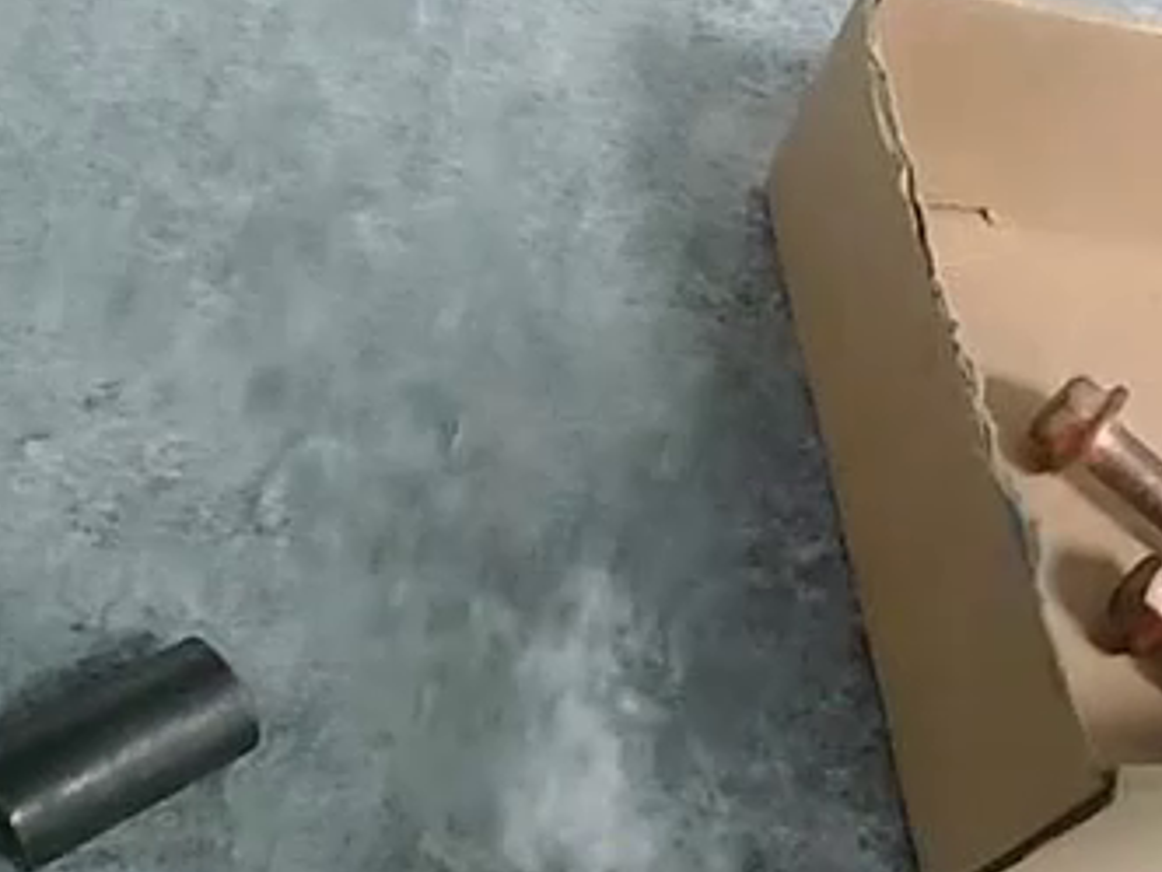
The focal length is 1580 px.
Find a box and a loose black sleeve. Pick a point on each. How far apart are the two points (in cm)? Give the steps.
Box: pixel (915, 520), depth ≈ 25.1 cm
Loose black sleeve: pixel (103, 744), depth ≈ 20.5 cm
Difference in the image plane ≈ 11.7 cm
Depth difference = 25.1 - 20.5 = 4.6 cm
Straight-line distance = √(difference in the image plane² + depth difference²) = √(11.7² + 4.6²) = 12.6 cm
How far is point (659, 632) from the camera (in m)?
0.26
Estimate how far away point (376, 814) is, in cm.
22.5
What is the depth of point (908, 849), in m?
0.25
